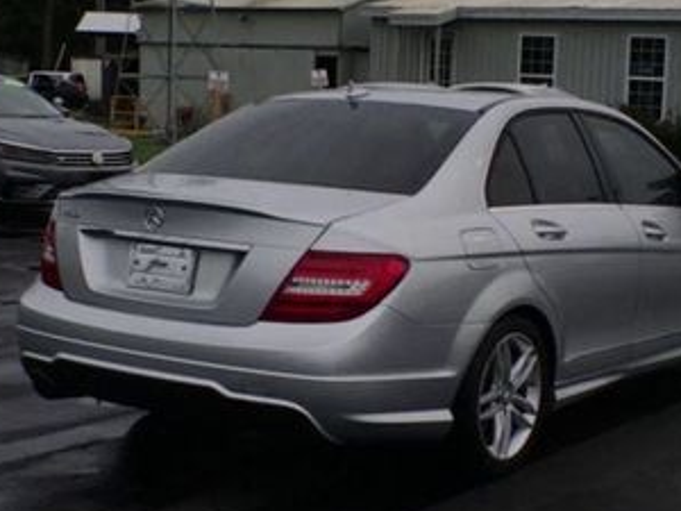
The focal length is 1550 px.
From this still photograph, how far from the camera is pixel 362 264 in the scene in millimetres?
5799

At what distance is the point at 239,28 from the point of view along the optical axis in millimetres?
40269

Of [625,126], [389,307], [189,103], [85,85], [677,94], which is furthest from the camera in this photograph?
[85,85]

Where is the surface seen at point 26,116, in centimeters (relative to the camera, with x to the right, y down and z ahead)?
(-337, -148, 1678)

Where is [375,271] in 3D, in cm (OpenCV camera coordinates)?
(13, 6, 580)

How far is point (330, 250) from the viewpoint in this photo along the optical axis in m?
5.80

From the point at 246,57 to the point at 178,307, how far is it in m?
34.7

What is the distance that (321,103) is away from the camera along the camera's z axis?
7245 mm

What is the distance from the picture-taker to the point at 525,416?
6.57 meters

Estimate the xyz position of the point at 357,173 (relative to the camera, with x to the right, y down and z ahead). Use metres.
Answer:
(0.07, -0.34, 6.48)

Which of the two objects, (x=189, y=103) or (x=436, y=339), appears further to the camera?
(x=189, y=103)

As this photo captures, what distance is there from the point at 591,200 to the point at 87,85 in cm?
5003

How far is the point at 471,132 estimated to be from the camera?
6691mm

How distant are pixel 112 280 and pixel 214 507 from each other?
1.02 meters

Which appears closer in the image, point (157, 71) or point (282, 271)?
point (282, 271)

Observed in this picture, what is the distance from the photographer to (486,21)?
34.3m

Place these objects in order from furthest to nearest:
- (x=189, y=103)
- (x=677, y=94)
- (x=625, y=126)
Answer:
(x=189, y=103) > (x=677, y=94) > (x=625, y=126)

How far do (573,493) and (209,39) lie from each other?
3556cm

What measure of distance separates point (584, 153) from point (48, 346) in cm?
275

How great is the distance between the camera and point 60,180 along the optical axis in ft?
51.6

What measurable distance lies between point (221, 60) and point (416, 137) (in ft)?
113

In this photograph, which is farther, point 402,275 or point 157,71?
point 157,71

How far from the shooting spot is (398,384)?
5823 mm
